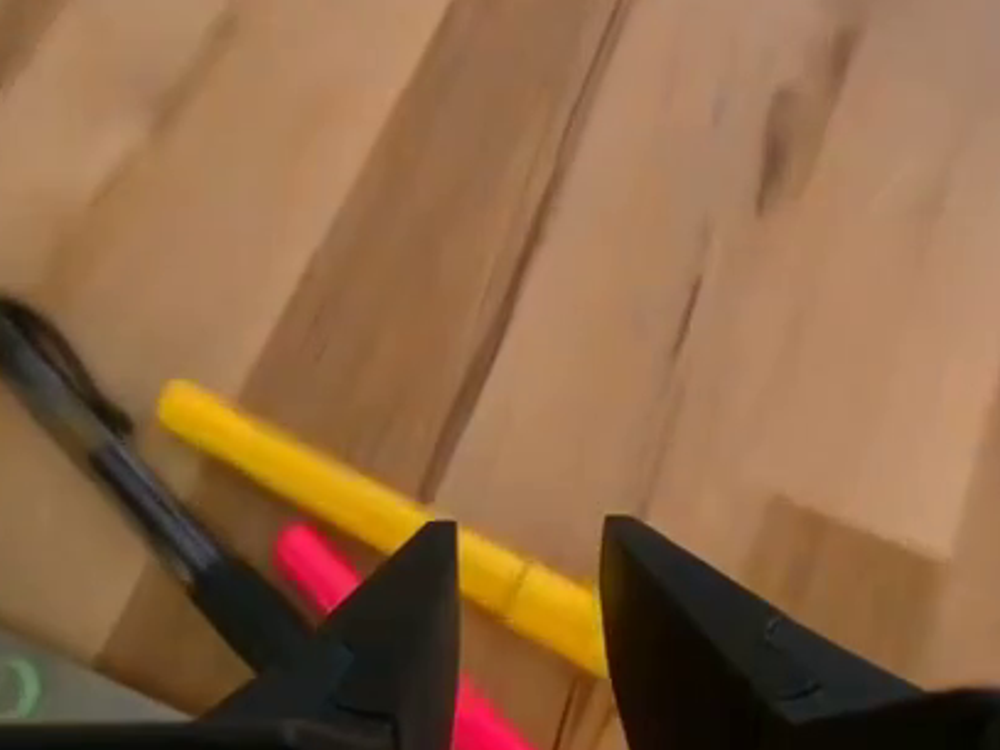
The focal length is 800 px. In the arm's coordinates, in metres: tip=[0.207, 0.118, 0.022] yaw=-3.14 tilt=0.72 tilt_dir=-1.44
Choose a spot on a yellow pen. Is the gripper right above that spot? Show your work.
Yellow pen: pixel (514, 586)
Spot straight below the gripper: (529, 579)
Error right in the image ≈ -0.002 m
Error up in the image ≈ -0.001 m
Image right, in the arm's axes = (cos(yaw), sin(yaw)) = (cos(-3.14), sin(-3.14)) = (-1.000, -0.002)
Image up, in the arm's axes = (-sin(yaw), cos(yaw)) = (0.002, -1.000)
Move = error right × image right + error up × image up = -0.002 × (-1.000, -0.002) + (-0.001) × (0.002, -1.000) = (0.002, 0.001) m
Target = tip + move = (0.207, 0.118) + (0.002, 0.001) = (0.209, 0.119) m
Distance to move = √(0.002² + 0.001²) = 0.002 m
Lined up (within 0.02 m)? 0.002 < 0.02, so yes
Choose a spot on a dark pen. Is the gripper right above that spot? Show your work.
Dark pen: pixel (11, 338)
Spot straight below the gripper: (529, 579)
Error right in the image ≈ -0.100 m
Error up in the image ≈ 0.047 m
Image right, in the arm's axes = (cos(yaw), sin(yaw)) = (cos(-3.14), sin(-3.14)) = (-1.000, -0.002)
Image up, in the arm's axes = (-sin(yaw), cos(yaw)) = (0.002, -1.000)
Move = error right × image right + error up × image up = -0.100 × (-1.000, -0.002) + 0.047 × (0.002, -1.000) = (0.100, -0.047) m
Target = tip + move = (0.207, 0.118) + (0.100, -0.047) = (0.307, 0.071) m
Distance to move = √(0.100² + (-0.047)²) = 0.110 m
Lined up (within 0.02 m)? 0.110 ≥ 0.02, so no
